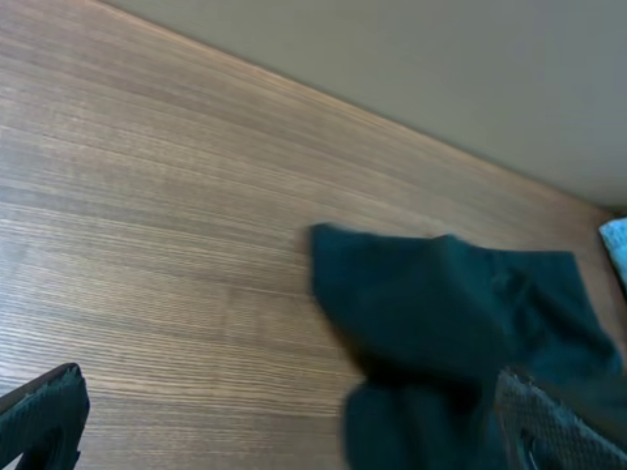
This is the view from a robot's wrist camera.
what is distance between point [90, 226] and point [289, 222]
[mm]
188 mm

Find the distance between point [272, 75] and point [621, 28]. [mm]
373 mm

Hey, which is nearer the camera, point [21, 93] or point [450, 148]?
point [21, 93]

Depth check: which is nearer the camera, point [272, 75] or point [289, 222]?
point [289, 222]

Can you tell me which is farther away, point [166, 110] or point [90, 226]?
point [166, 110]

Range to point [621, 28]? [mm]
446 mm

